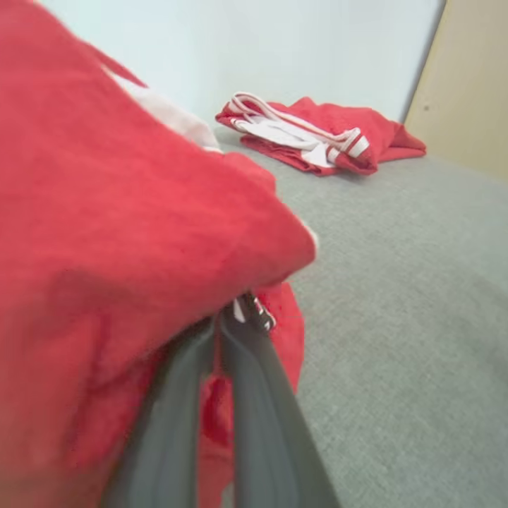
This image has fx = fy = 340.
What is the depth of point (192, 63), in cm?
53.4
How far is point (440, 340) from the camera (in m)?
0.182
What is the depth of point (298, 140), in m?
0.330
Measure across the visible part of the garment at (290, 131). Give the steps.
Physical size ~ 24.9 cm
Endpoints: (217, 119), (422, 155)
Apparent size = sqrt((422 - 217)**2 + (155 - 119)**2) = 208 px
